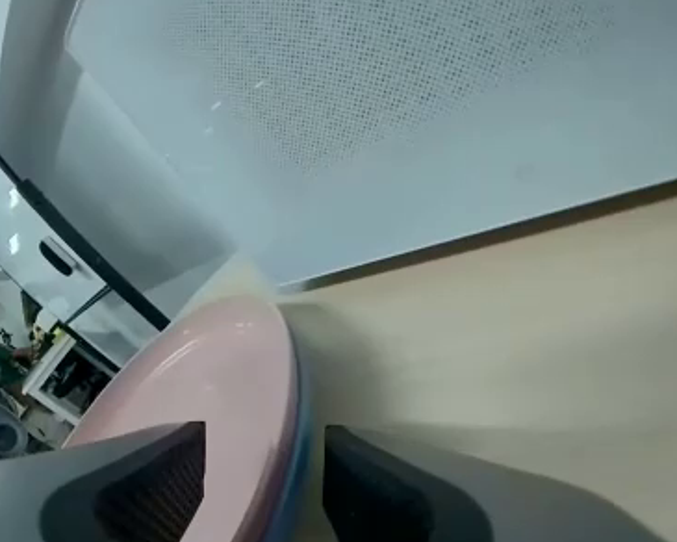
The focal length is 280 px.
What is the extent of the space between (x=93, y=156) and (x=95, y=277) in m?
0.454

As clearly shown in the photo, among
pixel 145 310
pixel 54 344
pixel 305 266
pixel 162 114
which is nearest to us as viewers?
pixel 162 114

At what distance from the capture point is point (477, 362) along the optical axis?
0.383ft

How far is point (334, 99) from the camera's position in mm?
120

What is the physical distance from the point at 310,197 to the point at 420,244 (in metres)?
0.067

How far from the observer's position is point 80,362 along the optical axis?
1.902 meters

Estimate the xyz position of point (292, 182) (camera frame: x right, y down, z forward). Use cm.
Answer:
(-2.5, -5.0, 15.4)

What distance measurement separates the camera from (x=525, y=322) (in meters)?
0.119

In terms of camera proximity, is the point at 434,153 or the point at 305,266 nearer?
the point at 434,153

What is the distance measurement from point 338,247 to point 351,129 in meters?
0.073

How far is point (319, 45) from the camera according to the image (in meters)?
0.105

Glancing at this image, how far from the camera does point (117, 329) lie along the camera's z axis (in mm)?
1689

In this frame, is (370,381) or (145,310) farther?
(145,310)

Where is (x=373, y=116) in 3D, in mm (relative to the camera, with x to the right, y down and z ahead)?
(18, -70, 122)

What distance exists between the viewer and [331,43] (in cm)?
10.3

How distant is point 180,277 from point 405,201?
104.6cm

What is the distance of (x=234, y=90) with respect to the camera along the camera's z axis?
0.122 m

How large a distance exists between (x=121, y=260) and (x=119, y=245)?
108 millimetres

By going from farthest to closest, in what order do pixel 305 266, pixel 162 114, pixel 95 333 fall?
pixel 95 333 → pixel 305 266 → pixel 162 114

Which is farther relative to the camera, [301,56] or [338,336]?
[338,336]

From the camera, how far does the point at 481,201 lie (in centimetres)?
13.8

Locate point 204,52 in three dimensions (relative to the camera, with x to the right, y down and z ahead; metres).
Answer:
(-0.059, -0.110, 0.109)

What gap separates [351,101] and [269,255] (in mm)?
116
